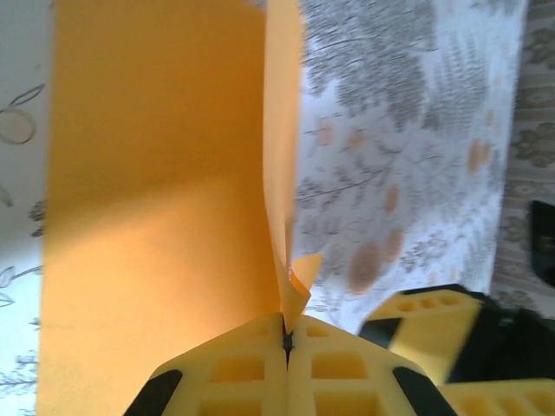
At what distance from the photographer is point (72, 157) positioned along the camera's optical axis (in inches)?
4.06

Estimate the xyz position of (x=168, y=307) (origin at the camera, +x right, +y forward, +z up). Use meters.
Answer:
(-0.045, 0.134, -0.039)

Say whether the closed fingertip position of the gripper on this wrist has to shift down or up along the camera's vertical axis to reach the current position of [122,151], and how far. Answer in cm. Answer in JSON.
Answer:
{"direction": "up", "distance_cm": 5.4}

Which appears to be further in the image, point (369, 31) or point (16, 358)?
point (369, 31)

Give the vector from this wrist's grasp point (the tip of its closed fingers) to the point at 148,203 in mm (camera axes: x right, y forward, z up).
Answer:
(-49, 28, 36)

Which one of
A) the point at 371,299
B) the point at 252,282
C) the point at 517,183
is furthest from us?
the point at 517,183

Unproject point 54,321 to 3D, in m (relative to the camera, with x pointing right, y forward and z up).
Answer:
(-0.072, 0.107, -0.036)

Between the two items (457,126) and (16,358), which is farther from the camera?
(457,126)

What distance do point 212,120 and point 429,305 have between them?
0.470ft

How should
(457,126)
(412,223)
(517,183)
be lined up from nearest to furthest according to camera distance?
(412,223), (457,126), (517,183)

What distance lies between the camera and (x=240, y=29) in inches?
5.33

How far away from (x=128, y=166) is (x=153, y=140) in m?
0.013

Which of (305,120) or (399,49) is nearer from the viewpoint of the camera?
(305,120)

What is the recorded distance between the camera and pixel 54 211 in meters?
0.102

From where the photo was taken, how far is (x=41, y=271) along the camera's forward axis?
0.102 m

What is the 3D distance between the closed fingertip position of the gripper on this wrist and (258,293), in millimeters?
73

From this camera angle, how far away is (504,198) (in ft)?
1.818

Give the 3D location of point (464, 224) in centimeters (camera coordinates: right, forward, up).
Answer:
(20.5, 37.5, -1.8)

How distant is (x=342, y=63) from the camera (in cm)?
18.5

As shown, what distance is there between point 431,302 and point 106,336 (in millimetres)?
155

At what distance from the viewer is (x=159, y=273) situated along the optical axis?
129mm

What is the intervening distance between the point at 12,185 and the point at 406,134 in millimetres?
233

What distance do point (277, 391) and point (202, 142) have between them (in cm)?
9.8

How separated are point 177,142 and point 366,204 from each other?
0.140 metres

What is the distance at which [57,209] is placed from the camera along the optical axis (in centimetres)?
10.3

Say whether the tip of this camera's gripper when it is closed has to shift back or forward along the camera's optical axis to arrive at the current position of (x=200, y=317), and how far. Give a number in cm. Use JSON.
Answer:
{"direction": "forward", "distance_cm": 5.1}

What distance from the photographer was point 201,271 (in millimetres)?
141
